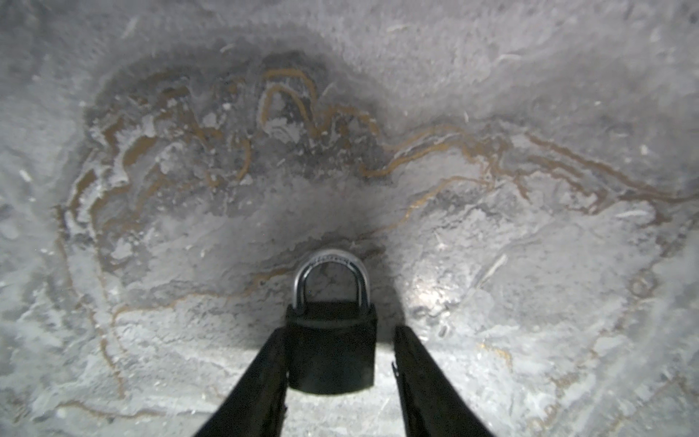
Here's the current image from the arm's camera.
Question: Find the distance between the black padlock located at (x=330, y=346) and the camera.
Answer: 0.079 meters from the camera.

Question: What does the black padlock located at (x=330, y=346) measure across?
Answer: About 0.031 meters across.

